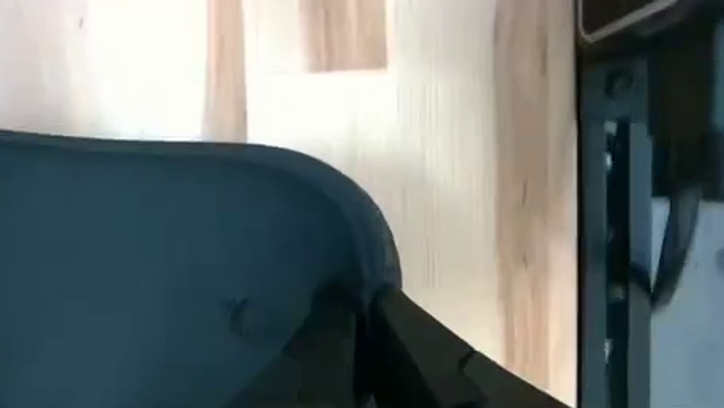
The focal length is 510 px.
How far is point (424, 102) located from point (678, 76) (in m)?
0.06

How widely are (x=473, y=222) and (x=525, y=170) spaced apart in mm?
21

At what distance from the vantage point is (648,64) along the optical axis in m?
0.13

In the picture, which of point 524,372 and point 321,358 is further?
point 524,372

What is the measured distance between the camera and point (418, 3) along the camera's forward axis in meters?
0.15

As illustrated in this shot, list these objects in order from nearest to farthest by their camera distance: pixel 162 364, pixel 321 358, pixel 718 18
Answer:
1. pixel 321 358
2. pixel 718 18
3. pixel 162 364

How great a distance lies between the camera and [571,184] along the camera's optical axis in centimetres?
15.5

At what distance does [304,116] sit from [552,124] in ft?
0.24

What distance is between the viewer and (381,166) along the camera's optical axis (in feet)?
0.51

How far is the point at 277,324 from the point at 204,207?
0.134ft

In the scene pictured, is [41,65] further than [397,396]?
Yes

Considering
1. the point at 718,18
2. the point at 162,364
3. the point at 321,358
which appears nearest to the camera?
the point at 321,358

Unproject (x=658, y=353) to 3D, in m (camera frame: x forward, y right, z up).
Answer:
(0.159, 0.089, -0.045)

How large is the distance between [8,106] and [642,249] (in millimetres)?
200

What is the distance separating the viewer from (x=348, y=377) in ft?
0.22

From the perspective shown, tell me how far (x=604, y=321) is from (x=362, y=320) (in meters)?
0.10

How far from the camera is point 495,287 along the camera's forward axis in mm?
157

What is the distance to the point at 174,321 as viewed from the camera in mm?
151

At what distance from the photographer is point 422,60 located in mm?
155

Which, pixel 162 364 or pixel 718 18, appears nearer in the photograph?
pixel 718 18

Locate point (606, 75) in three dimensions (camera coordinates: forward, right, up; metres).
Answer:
(0.143, 0.065, 0.034)

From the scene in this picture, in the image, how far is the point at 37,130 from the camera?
0.515 feet

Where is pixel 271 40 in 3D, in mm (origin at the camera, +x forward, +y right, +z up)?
(155, -28, 49)
